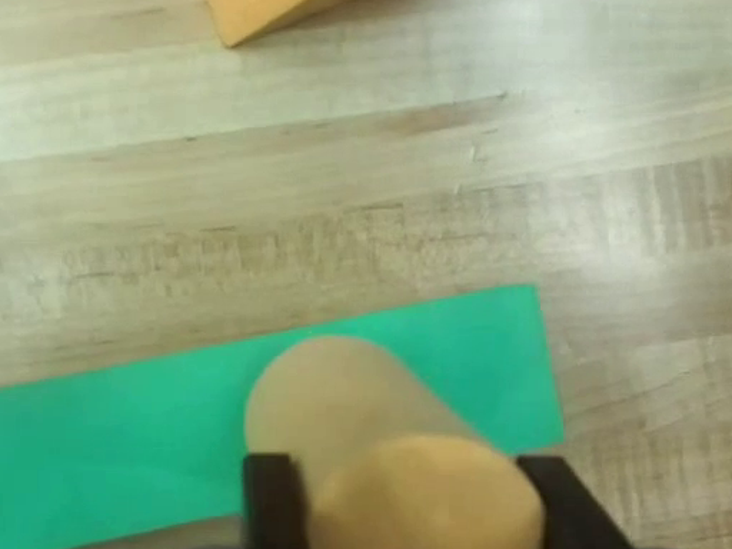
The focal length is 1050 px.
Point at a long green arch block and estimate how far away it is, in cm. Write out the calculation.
Position in the image: (39, 468)
Opposite edges: (192, 351), (225, 515)
Size in the image = √((225 - 192)² + (515 - 351)²) = 167 px
True size ≈ 3.6 cm
Depth = focal length · true size / size in the image = 1050 · 3.6 / 167 = 22.6 cm
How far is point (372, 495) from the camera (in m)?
0.150
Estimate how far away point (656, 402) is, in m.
0.314
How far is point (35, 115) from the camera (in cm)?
29.5
